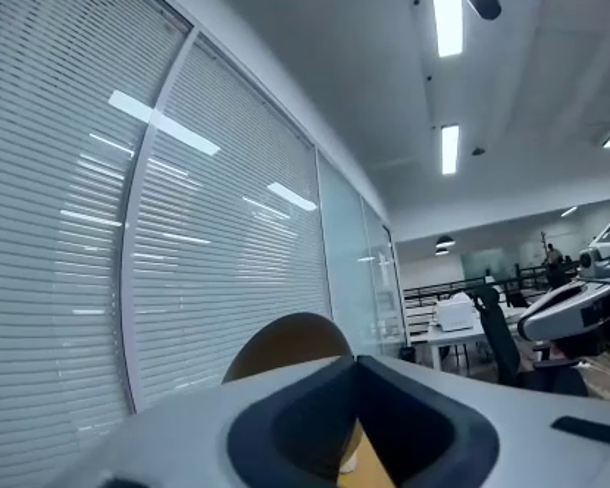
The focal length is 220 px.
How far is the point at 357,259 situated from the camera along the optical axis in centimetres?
203.0

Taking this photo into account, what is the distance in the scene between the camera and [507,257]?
3.727m

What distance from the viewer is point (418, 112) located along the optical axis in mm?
2541

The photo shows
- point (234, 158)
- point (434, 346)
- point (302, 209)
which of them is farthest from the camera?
point (434, 346)

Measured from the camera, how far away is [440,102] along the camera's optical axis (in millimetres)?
2433

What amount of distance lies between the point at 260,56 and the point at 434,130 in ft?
9.515

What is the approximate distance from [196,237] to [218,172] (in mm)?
276

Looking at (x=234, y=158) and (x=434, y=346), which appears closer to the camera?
(x=234, y=158)

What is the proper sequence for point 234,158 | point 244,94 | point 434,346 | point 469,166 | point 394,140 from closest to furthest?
point 234,158
point 244,94
point 434,346
point 394,140
point 469,166

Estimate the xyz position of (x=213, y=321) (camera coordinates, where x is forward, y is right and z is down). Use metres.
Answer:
(0.691, -0.299, 0.244)

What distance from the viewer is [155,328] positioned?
53.1 cm

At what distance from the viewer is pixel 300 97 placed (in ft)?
5.120

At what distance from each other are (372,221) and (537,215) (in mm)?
3485

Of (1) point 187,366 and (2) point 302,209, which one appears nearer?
(1) point 187,366

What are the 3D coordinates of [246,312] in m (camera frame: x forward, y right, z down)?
(0.816, -0.224, 0.252)

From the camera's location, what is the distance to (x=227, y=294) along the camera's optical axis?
76.2 cm

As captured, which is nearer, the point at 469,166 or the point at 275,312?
the point at 275,312

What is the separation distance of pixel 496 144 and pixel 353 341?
4441 mm

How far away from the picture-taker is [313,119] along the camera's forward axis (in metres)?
1.699

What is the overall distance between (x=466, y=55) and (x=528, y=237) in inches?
173.24

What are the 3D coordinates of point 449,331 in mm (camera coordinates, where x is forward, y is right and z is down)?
(1670, 1293, 817)

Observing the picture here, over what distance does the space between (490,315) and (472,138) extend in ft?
11.519

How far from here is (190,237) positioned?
686 millimetres
